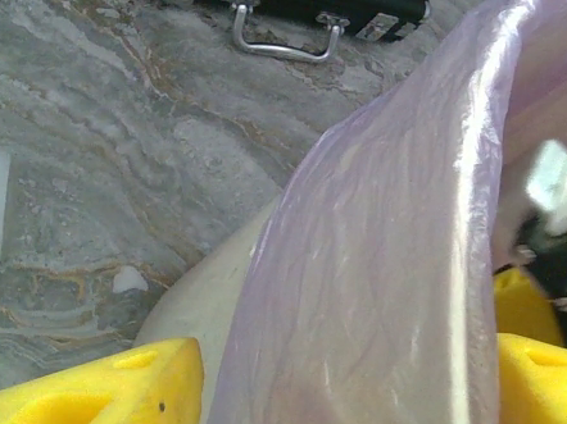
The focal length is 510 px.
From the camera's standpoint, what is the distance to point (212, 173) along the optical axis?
390mm

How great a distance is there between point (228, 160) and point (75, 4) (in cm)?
16.1

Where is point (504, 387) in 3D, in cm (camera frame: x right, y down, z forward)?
(3.5, 2.8, 7.8)

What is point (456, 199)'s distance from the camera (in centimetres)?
7.2

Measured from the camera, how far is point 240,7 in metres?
0.41

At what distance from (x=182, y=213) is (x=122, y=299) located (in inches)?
2.81

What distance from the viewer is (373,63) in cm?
51.1

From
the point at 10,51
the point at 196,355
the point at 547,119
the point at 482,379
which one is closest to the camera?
the point at 482,379

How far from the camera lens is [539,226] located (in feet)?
0.47

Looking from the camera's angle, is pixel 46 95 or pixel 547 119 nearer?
pixel 547 119

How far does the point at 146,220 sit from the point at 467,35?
296mm

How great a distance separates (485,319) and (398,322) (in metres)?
0.01

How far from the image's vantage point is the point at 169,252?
0.36 m

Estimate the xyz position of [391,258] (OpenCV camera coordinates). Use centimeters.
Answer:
(1.7, 0.7, 7.7)

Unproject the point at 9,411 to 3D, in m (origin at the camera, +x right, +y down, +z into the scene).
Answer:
(-0.035, 0.026, 0.070)

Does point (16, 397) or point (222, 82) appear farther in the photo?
point (222, 82)

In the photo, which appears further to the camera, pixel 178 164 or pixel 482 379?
pixel 178 164

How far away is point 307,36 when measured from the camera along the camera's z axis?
0.47 metres

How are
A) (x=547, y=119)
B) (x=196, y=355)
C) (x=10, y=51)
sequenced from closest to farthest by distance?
(x=196, y=355), (x=547, y=119), (x=10, y=51)

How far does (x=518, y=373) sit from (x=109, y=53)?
374 millimetres

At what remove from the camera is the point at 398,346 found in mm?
71

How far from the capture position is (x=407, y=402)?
67 millimetres

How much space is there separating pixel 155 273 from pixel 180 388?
274 mm
